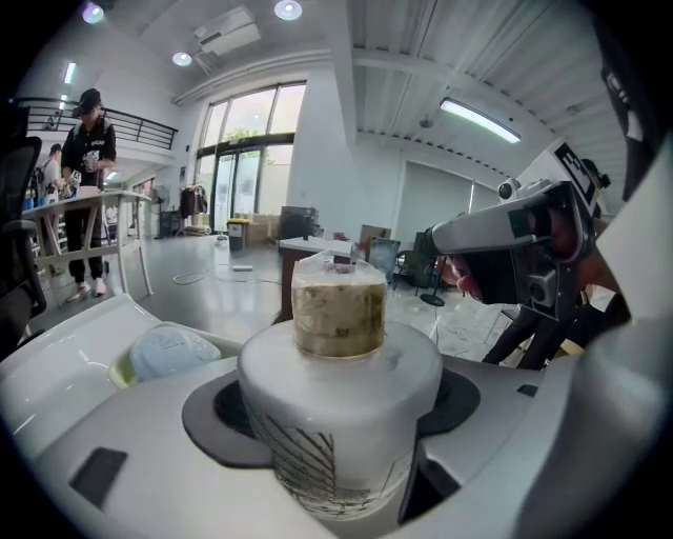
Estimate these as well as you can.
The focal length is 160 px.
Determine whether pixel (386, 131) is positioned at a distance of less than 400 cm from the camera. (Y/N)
Y
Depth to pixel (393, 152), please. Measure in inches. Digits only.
106.0
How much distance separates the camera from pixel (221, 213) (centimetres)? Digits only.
382.4
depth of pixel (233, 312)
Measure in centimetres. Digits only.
94.5
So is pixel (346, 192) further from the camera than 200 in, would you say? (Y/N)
N
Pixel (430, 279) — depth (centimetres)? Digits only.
287.3
